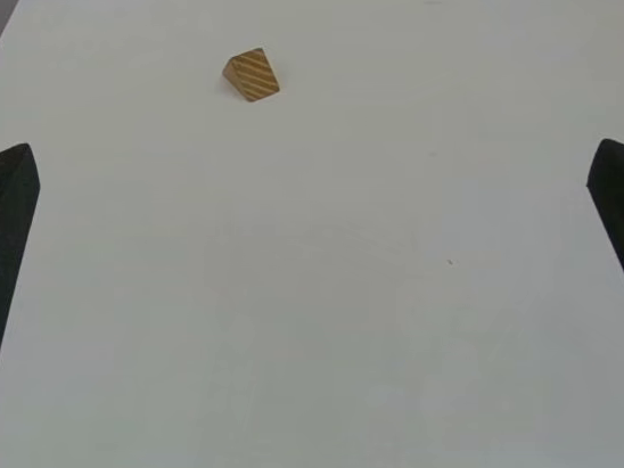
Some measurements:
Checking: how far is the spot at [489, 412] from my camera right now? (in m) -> 0.326 metres.
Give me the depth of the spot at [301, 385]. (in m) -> 0.343 metres.
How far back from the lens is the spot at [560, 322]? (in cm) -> 35.7 centimetres.
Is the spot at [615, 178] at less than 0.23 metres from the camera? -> Yes.
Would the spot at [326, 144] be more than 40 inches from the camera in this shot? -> No.
